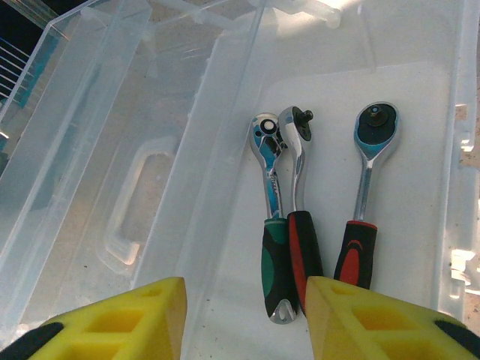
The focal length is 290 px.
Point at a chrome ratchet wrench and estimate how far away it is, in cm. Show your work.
Position in the image: (267, 144)
Edge pixels: (264, 113), (283, 323)
Span in the image = sqrt((283 - 264)^2 + (323 - 113)^2) = 211 px
Real span ≈ 15.2 cm
Depth = focal length * real span / span in the image = 290 * 15.2 / 211 = 20.9 cm
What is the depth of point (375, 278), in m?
0.17
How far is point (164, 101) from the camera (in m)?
0.35
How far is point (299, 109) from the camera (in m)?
0.23
